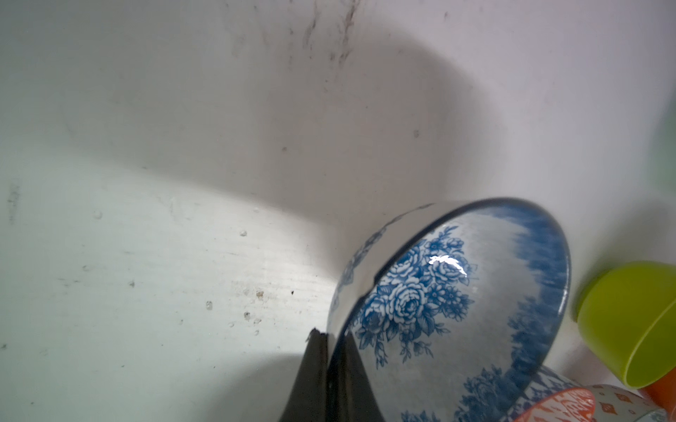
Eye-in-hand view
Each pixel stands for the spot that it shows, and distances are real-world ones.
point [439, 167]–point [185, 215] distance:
139 mm.
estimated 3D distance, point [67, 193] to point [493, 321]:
210 mm.
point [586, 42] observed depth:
142 mm.
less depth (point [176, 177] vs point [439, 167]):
Point [176, 177].
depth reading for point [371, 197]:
136 mm.
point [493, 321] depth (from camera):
128 mm.
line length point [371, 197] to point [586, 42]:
157 mm.
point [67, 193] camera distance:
98 mm.
